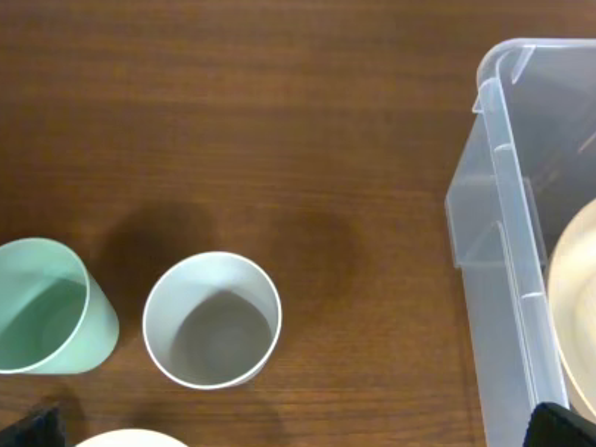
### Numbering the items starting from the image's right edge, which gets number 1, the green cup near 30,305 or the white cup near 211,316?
the white cup

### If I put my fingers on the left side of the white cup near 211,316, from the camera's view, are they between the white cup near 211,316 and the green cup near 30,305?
yes

